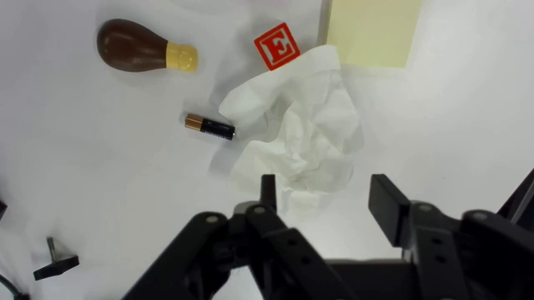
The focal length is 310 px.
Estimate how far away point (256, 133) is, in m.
0.308
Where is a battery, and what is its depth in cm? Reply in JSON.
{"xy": [210, 126], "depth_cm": 29.2}
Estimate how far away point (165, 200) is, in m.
0.343
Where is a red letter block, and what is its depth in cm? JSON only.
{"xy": [277, 47], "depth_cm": 24.7}
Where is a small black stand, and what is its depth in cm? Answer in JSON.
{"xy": [56, 267], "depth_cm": 34.3}
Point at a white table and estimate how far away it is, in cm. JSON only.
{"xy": [137, 183], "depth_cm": 33.2}
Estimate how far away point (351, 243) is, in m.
0.383
